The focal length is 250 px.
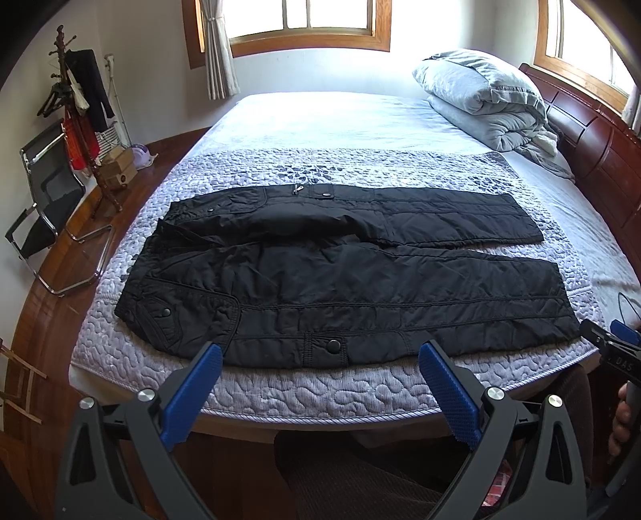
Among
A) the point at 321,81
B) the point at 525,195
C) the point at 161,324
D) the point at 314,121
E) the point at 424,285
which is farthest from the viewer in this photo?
the point at 321,81

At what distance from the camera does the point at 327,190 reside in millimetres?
556

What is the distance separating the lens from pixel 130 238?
477 millimetres

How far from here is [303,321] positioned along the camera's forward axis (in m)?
0.353

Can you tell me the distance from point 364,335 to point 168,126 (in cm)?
262.1

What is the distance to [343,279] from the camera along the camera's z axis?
0.396m

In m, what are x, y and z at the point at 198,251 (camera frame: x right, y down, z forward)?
(-0.230, -0.039, 0.424)

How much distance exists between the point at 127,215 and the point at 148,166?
83.2cm

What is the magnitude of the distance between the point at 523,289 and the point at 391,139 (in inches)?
28.99

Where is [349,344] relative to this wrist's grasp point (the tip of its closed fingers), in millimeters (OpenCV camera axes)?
(41, 65, 201)

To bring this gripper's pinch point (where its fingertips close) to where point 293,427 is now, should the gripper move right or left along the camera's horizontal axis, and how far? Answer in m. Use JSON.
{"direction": "left", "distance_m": 0.035}

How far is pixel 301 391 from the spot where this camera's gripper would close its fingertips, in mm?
206

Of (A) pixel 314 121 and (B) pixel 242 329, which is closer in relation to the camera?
(B) pixel 242 329

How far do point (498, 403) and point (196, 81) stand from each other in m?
2.511

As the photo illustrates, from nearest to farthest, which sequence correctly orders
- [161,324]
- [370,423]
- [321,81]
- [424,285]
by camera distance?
[370,423], [161,324], [424,285], [321,81]

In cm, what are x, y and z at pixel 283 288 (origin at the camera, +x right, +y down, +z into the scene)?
(-5.7, 2.5, 38.3)

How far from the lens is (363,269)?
1.344ft

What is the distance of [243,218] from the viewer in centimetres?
45.0

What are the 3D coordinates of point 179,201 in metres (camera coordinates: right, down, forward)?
(-0.362, -0.182, 0.541)

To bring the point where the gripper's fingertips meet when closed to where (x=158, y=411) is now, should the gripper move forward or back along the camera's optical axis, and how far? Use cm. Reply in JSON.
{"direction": "back", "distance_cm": 6.7}

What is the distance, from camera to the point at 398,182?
0.613 meters

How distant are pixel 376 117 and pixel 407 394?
1.166 m

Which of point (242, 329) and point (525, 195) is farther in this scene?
point (525, 195)

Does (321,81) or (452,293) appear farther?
(321,81)

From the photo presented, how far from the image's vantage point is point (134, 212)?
142.7cm

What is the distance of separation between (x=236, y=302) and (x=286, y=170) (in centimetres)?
43.6

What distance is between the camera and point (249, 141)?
82.4 cm
